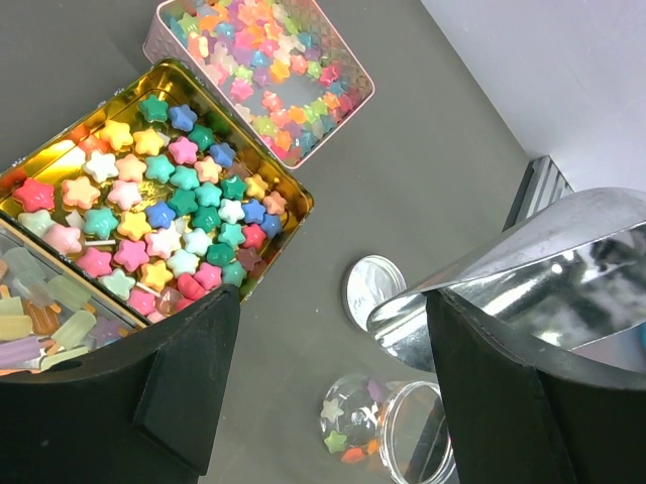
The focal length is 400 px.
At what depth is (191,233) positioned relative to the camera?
1.077 feet

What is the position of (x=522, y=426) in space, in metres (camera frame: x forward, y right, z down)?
(0.072, 0.036, 0.034)

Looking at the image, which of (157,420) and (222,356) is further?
(222,356)

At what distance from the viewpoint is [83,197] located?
0.286 metres

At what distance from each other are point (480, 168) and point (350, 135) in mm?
260

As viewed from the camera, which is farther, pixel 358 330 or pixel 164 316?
pixel 358 330

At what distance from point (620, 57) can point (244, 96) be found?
0.566 meters

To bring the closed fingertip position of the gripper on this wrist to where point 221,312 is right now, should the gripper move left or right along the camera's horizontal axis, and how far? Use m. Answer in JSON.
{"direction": "left", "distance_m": 0.035}

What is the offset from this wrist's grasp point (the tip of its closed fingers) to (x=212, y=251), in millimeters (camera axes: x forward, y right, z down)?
(184, -99, -12)

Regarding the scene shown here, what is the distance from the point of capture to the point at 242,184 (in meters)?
0.362

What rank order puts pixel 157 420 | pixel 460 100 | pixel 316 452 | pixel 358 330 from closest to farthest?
pixel 157 420, pixel 316 452, pixel 358 330, pixel 460 100

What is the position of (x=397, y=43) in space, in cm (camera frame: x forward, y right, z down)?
(56.0, 9.9, -28.5)

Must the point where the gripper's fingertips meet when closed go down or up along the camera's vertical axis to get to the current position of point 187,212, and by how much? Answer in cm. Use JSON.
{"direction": "up", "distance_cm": 4.5}

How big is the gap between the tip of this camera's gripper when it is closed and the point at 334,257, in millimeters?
274

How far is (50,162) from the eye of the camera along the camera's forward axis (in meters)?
0.280

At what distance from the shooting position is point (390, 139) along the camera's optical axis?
1.676ft

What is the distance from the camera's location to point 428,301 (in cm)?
14.1

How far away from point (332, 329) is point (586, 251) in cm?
30.2

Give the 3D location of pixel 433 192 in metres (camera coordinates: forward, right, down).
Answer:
(0.539, 0.144, -0.069)

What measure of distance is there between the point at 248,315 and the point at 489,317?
0.914 feet

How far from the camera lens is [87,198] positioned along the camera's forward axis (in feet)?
0.941

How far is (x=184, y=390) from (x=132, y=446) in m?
0.023

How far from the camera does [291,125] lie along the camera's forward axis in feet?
1.359

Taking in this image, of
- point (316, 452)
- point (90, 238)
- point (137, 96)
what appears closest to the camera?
point (90, 238)

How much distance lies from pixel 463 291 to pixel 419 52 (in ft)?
1.819

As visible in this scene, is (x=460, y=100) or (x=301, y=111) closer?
(x=301, y=111)

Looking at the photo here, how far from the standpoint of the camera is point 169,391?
0.285 feet
